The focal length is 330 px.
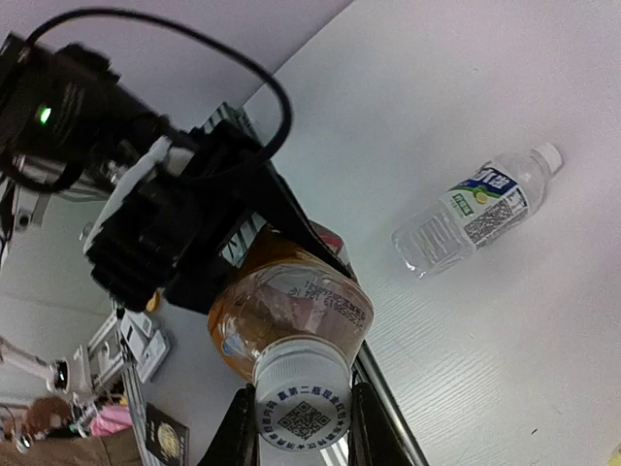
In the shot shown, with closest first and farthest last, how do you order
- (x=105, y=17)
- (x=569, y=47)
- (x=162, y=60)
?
(x=569, y=47), (x=105, y=17), (x=162, y=60)

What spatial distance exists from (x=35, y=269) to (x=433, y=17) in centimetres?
173.4

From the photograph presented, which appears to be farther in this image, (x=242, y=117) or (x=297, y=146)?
(x=242, y=117)

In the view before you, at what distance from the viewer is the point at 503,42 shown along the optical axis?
35.5cm

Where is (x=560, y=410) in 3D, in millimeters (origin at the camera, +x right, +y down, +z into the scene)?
(250, 172, 226)

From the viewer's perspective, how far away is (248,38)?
0.569 meters

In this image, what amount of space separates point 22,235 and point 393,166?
4.744ft

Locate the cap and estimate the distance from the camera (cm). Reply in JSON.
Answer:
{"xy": [303, 416], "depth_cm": 7.9}

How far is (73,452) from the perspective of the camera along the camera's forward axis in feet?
2.084

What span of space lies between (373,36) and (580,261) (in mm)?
473

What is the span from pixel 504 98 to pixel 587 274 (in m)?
0.232

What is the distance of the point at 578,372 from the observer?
0.227 meters

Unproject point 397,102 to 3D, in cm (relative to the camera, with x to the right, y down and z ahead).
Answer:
(13.4, -18.7, 44.0)

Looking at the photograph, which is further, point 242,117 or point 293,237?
point 242,117

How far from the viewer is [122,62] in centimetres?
50.4

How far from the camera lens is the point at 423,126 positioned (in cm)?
40.5

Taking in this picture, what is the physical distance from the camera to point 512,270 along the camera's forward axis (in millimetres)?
298

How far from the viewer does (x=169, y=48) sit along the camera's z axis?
524 millimetres
